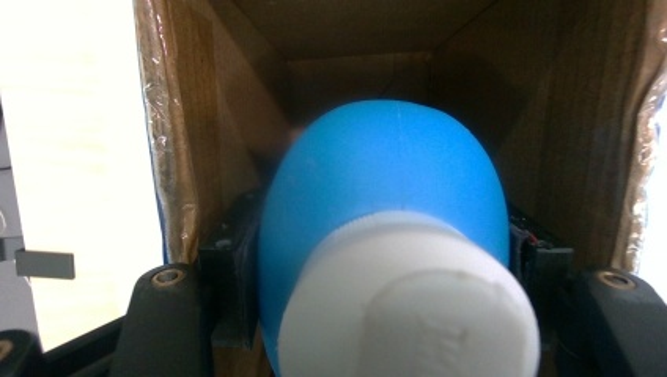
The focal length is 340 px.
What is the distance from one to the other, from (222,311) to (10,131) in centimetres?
29.1

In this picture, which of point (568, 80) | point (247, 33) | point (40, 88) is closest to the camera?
point (568, 80)

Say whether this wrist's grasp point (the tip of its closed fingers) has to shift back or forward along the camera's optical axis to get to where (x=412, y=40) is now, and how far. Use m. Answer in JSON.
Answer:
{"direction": "forward", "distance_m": 0.071}

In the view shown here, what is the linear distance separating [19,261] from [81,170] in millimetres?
94

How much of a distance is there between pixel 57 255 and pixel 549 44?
33.9 centimetres

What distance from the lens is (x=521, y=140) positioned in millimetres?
108

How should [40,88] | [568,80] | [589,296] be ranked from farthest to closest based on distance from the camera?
[40,88], [568,80], [589,296]

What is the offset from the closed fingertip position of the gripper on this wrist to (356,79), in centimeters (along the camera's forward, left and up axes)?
(11.3, -0.5, 8.0)

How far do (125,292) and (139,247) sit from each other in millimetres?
41

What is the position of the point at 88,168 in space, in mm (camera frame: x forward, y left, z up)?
(253, 183, 15)

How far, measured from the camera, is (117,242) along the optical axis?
0.858 ft

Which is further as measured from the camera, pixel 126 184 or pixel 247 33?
pixel 126 184

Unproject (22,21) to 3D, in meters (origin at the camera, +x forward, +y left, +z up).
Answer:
(0.238, 0.217, 0.117)

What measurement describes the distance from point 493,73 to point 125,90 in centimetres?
23.7

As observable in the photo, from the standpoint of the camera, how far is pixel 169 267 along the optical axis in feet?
0.224

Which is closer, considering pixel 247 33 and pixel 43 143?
pixel 247 33

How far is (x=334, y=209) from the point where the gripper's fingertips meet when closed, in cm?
4.6

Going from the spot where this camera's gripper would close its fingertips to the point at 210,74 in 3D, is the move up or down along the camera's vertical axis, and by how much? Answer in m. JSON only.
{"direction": "up", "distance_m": 0.038}

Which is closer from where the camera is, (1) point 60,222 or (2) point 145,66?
(2) point 145,66

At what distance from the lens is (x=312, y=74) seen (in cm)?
22.7

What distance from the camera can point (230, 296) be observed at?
7.0 centimetres

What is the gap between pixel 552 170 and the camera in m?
0.092

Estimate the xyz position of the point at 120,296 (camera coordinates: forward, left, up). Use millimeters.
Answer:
(270, 170, -85)

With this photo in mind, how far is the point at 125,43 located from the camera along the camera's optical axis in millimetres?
233

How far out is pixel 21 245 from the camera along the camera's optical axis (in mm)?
274

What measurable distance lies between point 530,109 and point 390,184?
2.51 inches

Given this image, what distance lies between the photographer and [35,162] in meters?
0.255
